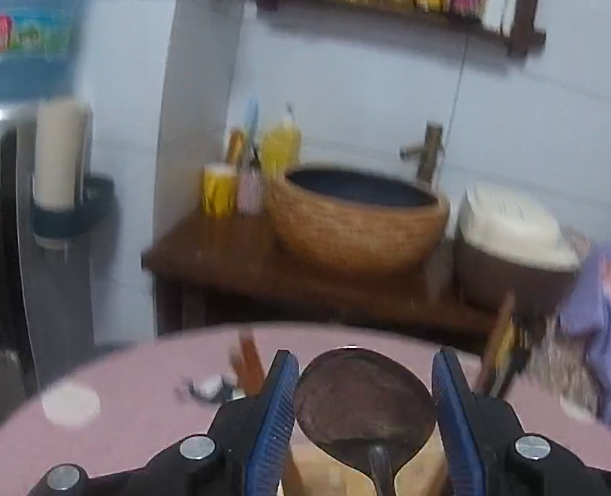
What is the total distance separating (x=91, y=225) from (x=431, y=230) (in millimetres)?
637

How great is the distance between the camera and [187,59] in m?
0.871

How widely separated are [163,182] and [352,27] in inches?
24.21

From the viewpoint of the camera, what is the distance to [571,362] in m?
0.785

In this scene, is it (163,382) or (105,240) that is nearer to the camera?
(163,382)

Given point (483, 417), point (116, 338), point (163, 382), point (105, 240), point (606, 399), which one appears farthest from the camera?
point (116, 338)

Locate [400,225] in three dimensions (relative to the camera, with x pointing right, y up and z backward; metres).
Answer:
(0.169, 0.041, -0.813)

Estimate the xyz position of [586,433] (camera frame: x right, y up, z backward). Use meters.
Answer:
(0.363, -0.250, -0.491)

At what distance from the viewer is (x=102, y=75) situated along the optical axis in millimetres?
813

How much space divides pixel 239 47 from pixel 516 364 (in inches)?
43.55

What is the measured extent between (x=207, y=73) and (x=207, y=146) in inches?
7.56

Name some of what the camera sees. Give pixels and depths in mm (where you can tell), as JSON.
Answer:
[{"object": "woven basin", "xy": [358, 213], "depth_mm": 798}, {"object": "dark wooden spoon", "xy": [366, 409]}, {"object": "rice cooker", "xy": [516, 243], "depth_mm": 717}, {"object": "pink polka-dot table", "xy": [102, 422], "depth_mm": 438}, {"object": "wooden counter", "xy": [291, 273], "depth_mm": 860}]

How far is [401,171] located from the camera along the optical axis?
46.89 inches

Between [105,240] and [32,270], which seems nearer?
[32,270]

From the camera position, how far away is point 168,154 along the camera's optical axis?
90.2 centimetres

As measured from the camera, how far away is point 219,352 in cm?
59.7

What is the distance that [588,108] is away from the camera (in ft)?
3.424

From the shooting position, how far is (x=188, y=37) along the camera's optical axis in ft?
2.774
